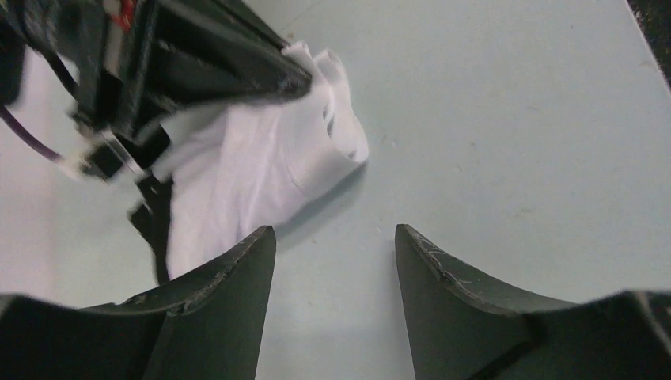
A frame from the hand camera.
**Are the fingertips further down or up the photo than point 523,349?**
Up.

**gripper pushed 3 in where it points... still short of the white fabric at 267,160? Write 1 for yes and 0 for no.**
0

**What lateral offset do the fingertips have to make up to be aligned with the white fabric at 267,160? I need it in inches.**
1.5 in left.

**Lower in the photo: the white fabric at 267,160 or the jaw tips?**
The jaw tips.

